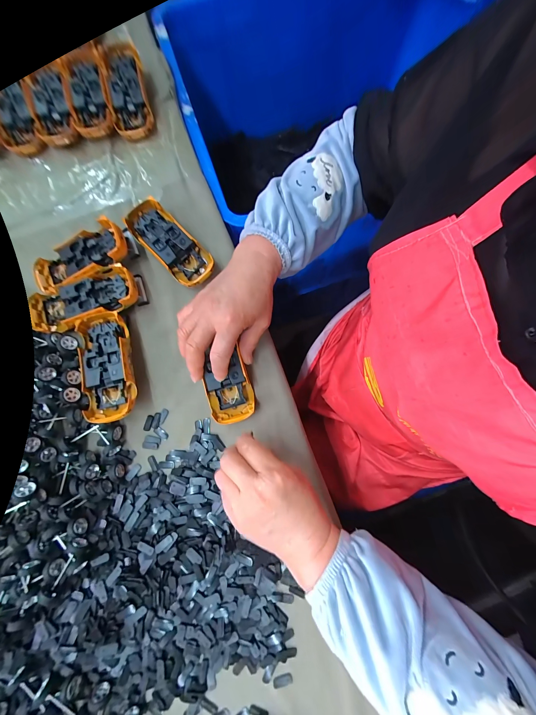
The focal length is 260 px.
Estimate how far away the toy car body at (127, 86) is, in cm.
38.6
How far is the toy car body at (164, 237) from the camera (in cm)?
34.2
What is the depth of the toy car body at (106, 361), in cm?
31.2
